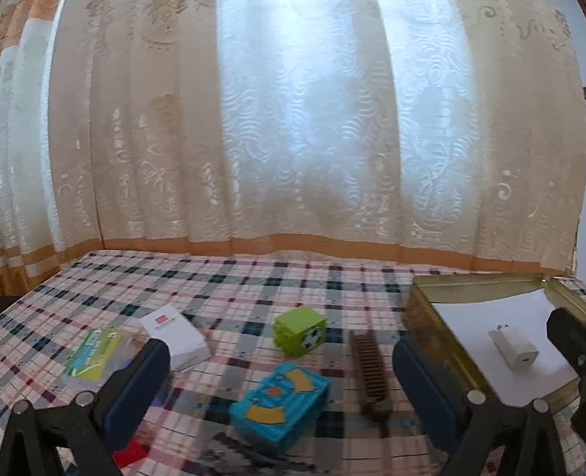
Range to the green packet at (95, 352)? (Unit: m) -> 0.177 m.
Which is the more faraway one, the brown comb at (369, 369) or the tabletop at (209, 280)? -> The tabletop.
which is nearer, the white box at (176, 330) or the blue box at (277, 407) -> The blue box.
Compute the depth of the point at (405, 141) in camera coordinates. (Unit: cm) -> 36.8 cm.
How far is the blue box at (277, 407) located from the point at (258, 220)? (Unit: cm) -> 32.9 cm.
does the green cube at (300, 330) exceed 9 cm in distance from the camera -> Yes.
